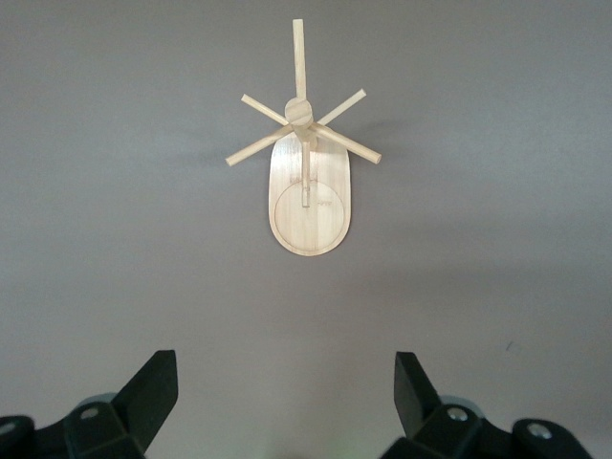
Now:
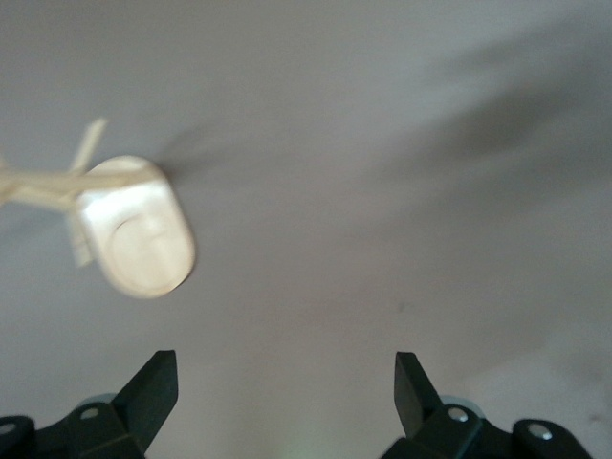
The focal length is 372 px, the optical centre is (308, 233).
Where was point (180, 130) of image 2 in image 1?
[377, 118]
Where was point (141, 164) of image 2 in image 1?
[334, 136]
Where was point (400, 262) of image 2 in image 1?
[524, 305]
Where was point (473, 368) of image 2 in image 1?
hidden
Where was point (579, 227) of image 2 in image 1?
out of view
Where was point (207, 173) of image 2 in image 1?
[386, 164]
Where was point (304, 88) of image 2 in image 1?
[501, 118]
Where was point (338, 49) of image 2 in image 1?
[546, 94]
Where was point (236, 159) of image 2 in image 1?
[416, 160]
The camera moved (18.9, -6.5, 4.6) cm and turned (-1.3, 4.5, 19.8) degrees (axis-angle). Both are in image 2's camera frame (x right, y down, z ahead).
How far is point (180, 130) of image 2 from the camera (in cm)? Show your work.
Match in image 1: (377, 118)
Lens distortion: small
Corrected for the turn = (377, 118) rotated by (1.3, -4.5, -19.8) degrees = (304, 98)
Shift in x = 304 - 180 = 124 px
Pixels from centre = 304 - 308 = -4 px
Depth = (focal length * move right - pixels from centre * move ahead) / shift = (372 * 18.9 - (-4) * 4.6) / 124 = (7030.8 - (-18.4)) / 124 = 7049.2 / 124 = 56.8 cm
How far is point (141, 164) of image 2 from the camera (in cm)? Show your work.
Match in image 1: (334, 136)
Lens distortion: small
Corrected for the turn = (334, 136) rotated by (1.3, -4.5, -19.8) degrees = (269, 129)
Shift in x = 269 - 141 = 128 px
Pixels from centre = 269 - 308 = -39 px
Depth = (focal length * move right - pixels from centre * move ahead) / shift = (372 * 18.9 - (-39) * 4.6) / 128 = (7030.8 - (-179.4)) / 128 = 7210.2 / 128 = 56.3 cm
